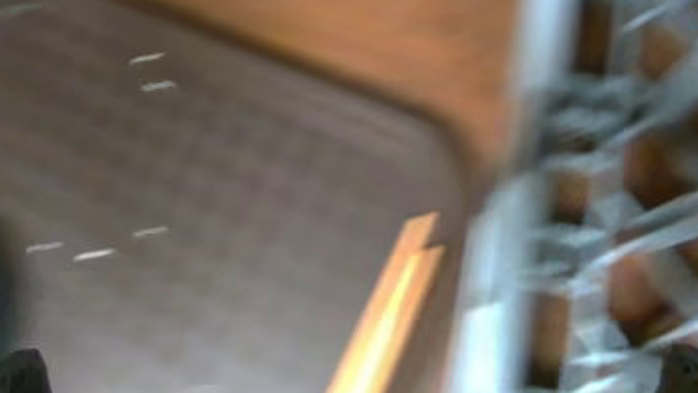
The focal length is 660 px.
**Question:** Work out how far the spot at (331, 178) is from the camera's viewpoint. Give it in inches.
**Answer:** Roughly 12.1 in from the viewpoint.

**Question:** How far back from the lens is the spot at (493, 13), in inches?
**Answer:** It's about 12.2 in away.

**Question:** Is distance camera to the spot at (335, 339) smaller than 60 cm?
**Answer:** Yes.

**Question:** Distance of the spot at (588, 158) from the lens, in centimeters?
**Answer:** About 27.6 cm.

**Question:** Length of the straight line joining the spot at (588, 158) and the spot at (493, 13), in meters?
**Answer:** I'd say 0.086 m.

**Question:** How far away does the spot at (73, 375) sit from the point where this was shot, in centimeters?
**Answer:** About 31.1 cm from the camera.

